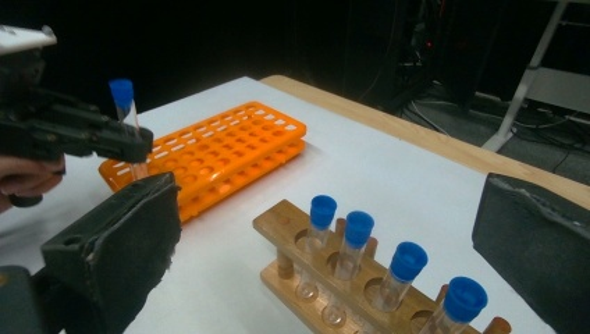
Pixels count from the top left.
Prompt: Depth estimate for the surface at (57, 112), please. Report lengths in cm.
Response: 26.7 cm

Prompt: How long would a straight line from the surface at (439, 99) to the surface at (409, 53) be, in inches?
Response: 15.6 in

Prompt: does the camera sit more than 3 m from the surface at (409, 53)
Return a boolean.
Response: False

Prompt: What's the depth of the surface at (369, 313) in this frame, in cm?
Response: 17.5 cm

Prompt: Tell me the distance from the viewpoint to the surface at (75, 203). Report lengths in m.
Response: 0.377 m

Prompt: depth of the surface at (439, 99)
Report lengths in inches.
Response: 78.8 in

